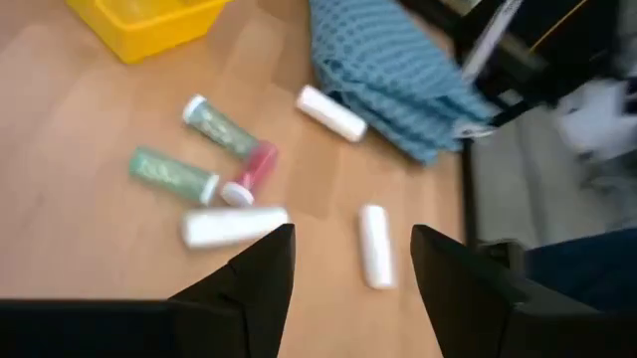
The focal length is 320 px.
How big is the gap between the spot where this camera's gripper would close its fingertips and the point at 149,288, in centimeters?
18.7

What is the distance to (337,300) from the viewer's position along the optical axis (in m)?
0.30

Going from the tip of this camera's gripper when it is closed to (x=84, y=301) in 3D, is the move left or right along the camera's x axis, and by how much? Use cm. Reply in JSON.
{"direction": "left", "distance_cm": 3.7}

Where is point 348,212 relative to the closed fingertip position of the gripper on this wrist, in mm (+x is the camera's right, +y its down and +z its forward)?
(19, 13, 236)

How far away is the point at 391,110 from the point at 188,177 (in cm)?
22.6

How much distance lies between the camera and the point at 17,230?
0.672ft

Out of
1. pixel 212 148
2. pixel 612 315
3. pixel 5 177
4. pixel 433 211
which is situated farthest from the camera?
pixel 433 211

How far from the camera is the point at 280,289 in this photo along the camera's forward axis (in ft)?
0.27

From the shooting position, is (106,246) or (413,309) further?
(413,309)

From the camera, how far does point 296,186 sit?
325mm

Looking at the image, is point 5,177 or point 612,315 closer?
point 612,315

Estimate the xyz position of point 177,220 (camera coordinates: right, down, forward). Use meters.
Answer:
(-0.115, 0.030, 0.256)

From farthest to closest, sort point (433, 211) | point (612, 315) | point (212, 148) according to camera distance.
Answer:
1. point (433, 211)
2. point (212, 148)
3. point (612, 315)

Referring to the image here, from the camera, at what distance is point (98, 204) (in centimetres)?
23.3

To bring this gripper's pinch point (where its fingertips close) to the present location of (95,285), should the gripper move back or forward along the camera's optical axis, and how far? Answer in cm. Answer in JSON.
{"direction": "forward", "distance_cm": 10.4}

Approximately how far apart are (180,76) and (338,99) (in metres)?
0.17

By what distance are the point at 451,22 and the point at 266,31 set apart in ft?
1.30

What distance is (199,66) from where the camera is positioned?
0.32 m

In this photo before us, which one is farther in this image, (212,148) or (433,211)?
(433,211)

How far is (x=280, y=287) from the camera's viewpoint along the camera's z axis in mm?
83

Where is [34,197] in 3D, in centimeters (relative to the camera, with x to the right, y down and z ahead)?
(-19.4, 1.0, 21.6)

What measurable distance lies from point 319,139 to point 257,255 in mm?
293

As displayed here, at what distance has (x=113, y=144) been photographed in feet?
0.83

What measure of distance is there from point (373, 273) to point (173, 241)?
185 millimetres

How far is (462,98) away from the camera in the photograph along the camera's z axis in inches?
14.83

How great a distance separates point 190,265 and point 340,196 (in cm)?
16.5

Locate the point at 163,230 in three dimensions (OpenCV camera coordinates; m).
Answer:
(-0.122, 0.037, 0.248)
